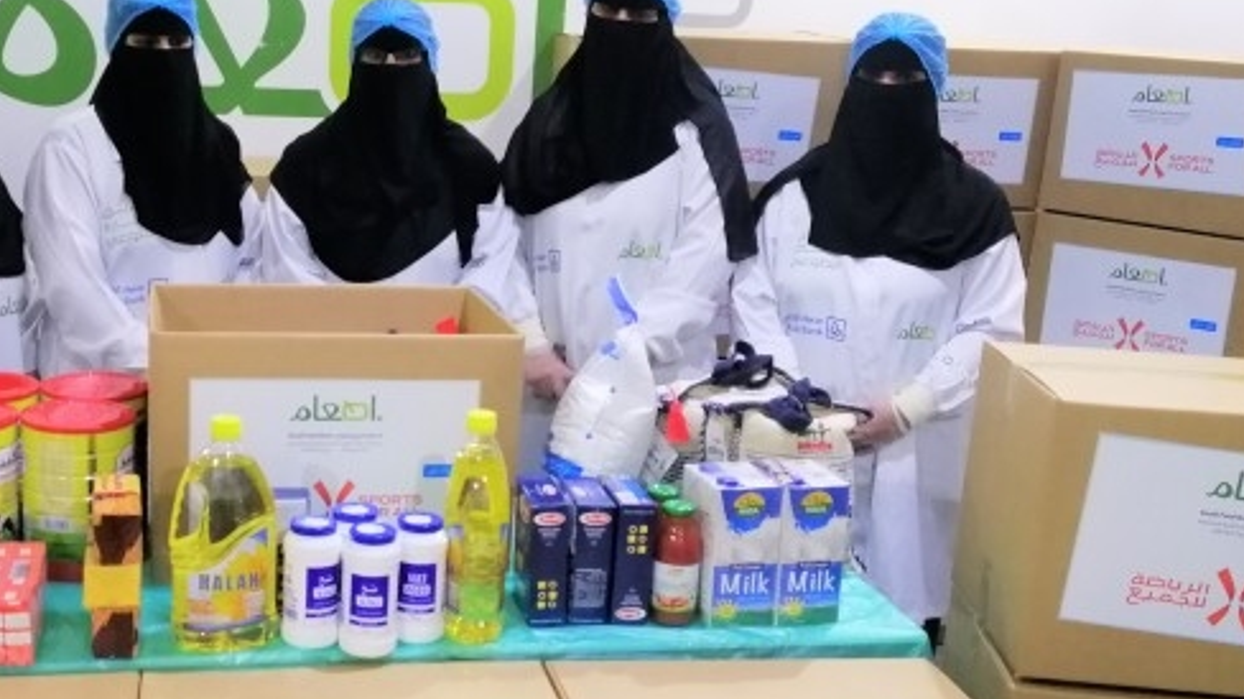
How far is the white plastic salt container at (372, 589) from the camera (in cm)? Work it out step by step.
Edges: (371, 520), (366, 660)
Real size ≈ 15.4 cm
Size in pixels = √((371 - 366)² + (660 - 520)²) = 140 px
Focal length ≈ 1580 px
Distance = focal length × real size / size in pixels = 1580 × 15.4 / 140 = 173.8 cm
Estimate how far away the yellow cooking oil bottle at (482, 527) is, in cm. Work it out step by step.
Edges: (479, 407), (477, 645)
Real size ≈ 27.0 cm
Size in pixels = √((479 - 477)² + (645 - 407)²) = 238 px
Distance = focal length × real size / size in pixels = 1580 × 27.0 / 238 = 179.2 cm
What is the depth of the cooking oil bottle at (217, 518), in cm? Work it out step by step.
Edges: (229, 414), (220, 651)
Real size ≈ 26.5 cm
Size in pixels = √((229 - 220)² + (651 - 414)²) = 237 px
Distance = focal length × real size / size in pixels = 1580 × 26.5 / 237 = 176.7 cm
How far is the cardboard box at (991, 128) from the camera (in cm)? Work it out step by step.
Edges: (1016, 50), (1016, 210)
Real size ≈ 31.9 cm
Size in pixels = 210 - 50 = 160 px
Distance = focal length × real size / size in pixels = 1580 × 31.9 / 160 = 315.0 cm
